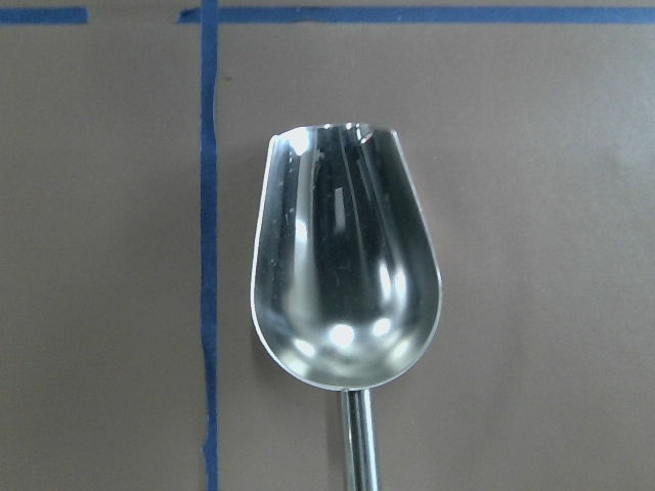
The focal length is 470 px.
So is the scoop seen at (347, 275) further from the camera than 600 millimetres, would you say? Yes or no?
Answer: No.
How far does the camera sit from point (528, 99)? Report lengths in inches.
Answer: 11.3 inches.
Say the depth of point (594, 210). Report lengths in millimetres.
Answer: 289 millimetres.
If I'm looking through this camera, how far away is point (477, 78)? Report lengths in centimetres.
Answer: 28.7 centimetres.
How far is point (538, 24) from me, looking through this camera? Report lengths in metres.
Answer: 0.288 metres.
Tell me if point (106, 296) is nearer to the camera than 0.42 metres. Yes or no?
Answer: Yes.
